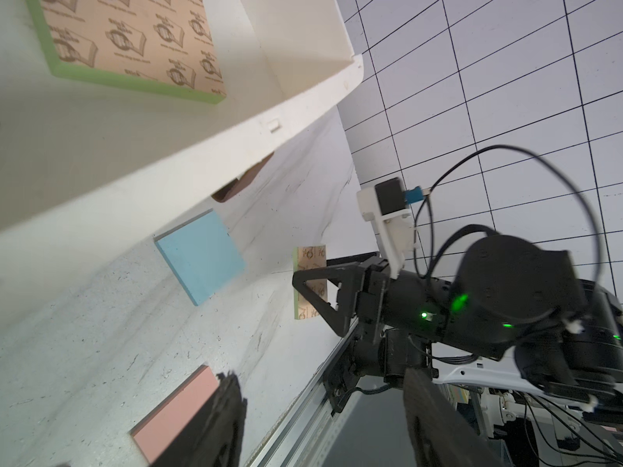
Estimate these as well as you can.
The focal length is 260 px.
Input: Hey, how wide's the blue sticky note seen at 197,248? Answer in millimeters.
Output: About 76mm, judging by the image.
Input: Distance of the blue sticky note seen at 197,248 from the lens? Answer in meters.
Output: Looks like 0.300m.
